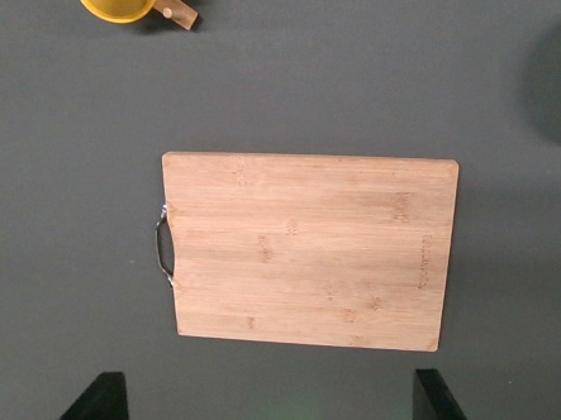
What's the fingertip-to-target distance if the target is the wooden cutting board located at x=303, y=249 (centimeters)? approx. 41 cm
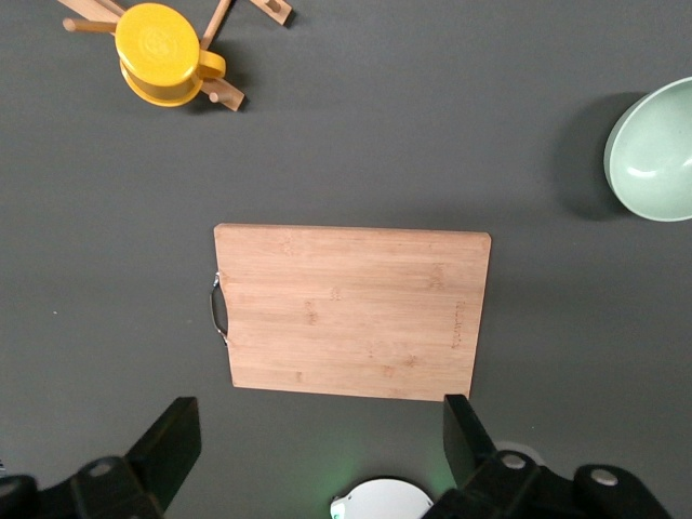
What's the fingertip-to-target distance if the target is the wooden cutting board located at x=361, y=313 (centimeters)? approx. 37 cm
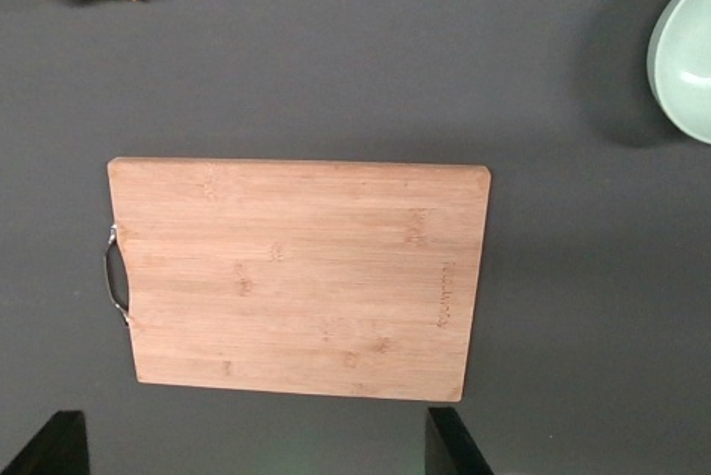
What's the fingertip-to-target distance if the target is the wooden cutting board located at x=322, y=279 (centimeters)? approx. 37 cm
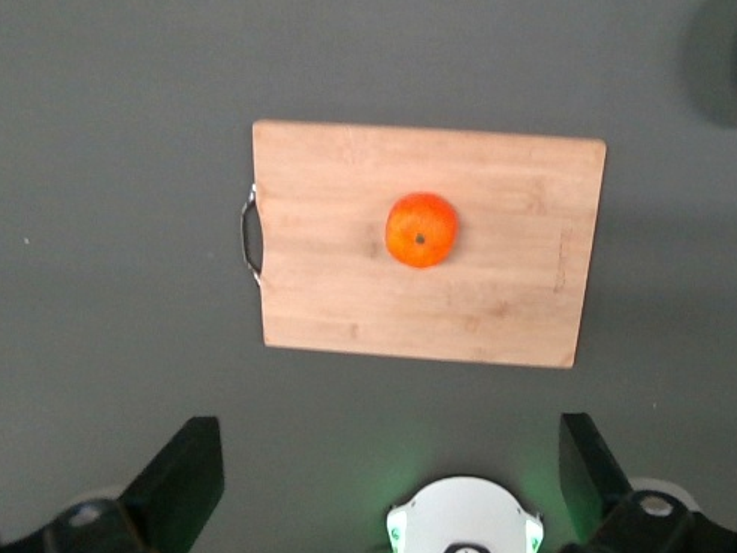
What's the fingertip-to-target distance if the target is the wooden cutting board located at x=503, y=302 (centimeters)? approx. 43 cm
